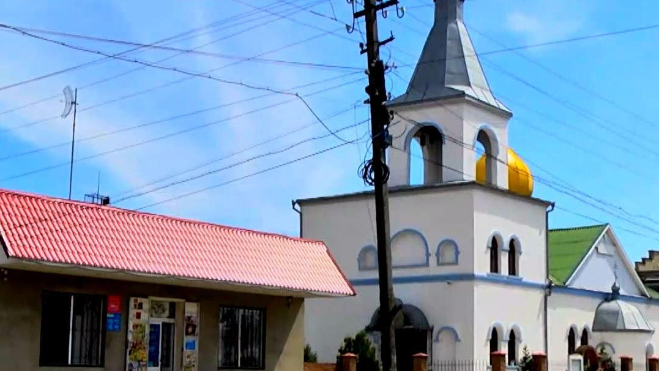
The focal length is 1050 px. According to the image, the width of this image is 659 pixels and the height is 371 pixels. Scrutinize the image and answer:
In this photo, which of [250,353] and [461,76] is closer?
[250,353]

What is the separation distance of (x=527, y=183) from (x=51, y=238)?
22.5 m

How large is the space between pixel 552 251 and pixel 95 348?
2541cm

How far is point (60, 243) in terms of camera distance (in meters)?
24.7

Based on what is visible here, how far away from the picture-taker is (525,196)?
39622 mm

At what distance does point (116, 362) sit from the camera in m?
26.8

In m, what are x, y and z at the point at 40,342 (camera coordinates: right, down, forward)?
(-6.80, 3.70, 25.20)

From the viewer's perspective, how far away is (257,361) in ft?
101

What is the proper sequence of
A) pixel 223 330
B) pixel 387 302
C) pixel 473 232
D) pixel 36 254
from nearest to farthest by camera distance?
pixel 387 302, pixel 36 254, pixel 223 330, pixel 473 232

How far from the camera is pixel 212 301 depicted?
2946 cm

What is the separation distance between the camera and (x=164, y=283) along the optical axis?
27.7 meters

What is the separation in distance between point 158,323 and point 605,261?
79.7 feet

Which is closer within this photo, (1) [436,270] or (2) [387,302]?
(2) [387,302]

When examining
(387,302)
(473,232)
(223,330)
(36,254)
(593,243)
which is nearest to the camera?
(387,302)

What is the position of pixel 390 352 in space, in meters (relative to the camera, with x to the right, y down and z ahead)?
(0.91, 2.52, 15.81)

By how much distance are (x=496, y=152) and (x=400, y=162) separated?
368cm

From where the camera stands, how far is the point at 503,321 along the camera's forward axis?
124 feet

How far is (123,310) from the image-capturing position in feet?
88.9

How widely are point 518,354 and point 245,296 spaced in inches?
503

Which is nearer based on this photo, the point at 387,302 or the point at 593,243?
the point at 387,302

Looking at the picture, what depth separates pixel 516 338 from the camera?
38624mm

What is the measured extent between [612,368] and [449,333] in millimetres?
9707

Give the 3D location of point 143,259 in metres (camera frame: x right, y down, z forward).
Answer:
(-4.62, 1.85, 26.49)
